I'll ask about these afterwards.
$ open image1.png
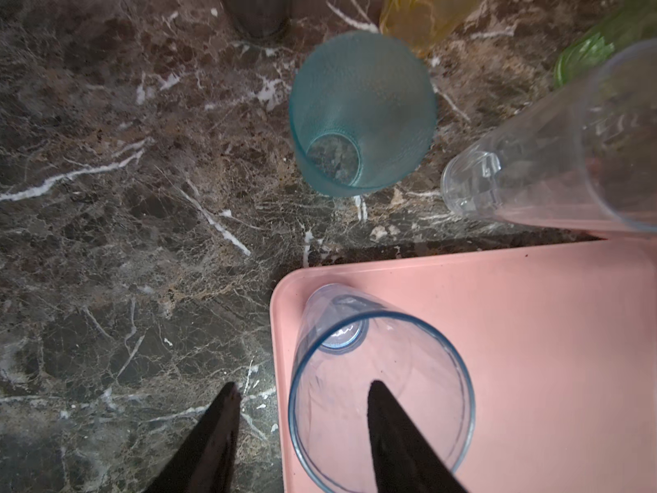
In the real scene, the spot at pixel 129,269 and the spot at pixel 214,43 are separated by 21.1 cm, point to point.
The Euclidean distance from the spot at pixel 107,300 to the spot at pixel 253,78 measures 23.6 cm.
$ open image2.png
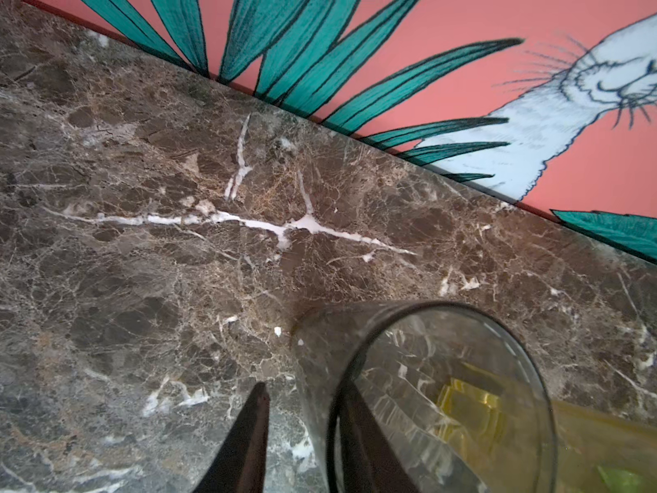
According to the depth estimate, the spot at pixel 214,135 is 21.8 cm from the camera.
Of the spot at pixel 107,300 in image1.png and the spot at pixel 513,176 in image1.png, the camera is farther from the spot at pixel 107,300 in image1.png.
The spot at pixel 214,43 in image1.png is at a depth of 24.2 cm.
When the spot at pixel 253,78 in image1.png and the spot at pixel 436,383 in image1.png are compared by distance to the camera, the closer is the spot at pixel 436,383 in image1.png.
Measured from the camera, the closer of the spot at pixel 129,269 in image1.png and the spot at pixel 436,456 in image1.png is the spot at pixel 436,456 in image1.png.
